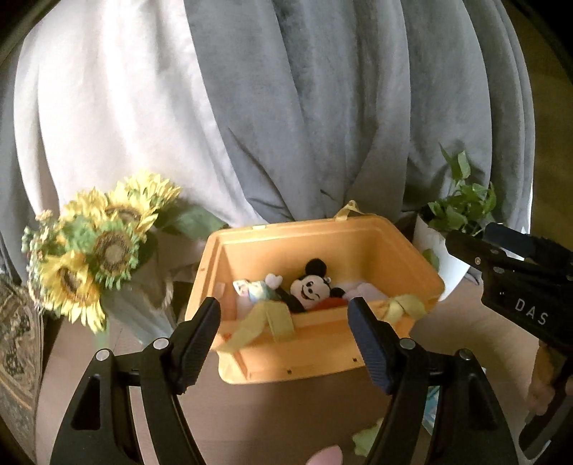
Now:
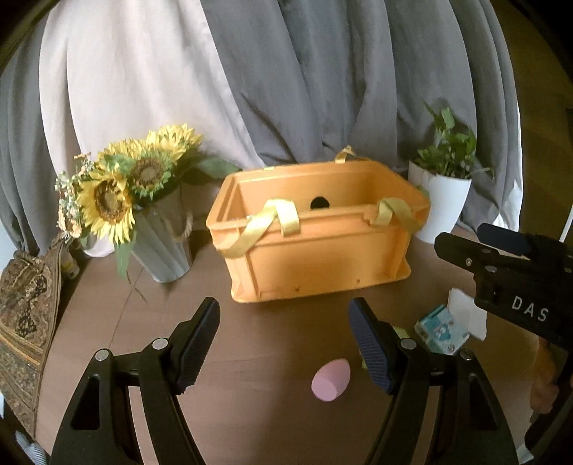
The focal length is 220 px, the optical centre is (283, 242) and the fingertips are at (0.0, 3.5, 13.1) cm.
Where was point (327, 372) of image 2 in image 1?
[319, 458]
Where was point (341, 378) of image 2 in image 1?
[333, 463]
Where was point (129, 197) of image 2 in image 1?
[93, 288]
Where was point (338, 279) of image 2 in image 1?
[333, 360]
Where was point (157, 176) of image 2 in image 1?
[122, 260]
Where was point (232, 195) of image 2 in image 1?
[217, 259]
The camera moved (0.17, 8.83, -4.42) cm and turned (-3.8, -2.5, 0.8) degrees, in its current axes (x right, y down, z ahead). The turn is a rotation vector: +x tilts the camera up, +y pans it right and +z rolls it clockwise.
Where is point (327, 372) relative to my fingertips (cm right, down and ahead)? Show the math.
Same point in image 1: (319, 458)
Lens distortion: too large to triangulate
Depth by eye ~ 20.0 cm
Right of the camera ~ 4.6 cm
Down from the camera ~ 13.6 cm
From the fingertips = (right, down, depth) - fingertips = (4.6, 13.6, 20.0) - (0.0, 3.5, 13.1) = (4.6, 10.1, 6.9) cm
Between the fingers? no
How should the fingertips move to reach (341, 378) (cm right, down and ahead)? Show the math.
Same point in image 1: (333, 463)
Lens distortion: too large to triangulate
Depth by eye ~ 19.5 cm
Right of the camera ~ 6.1 cm
Down from the camera ~ 14.4 cm
From the fingertips = (right, down, depth) - fingertips = (6.1, 14.4, 19.5) - (0.0, 3.5, 13.1) = (6.1, 10.9, 6.4) cm
Between the fingers? no
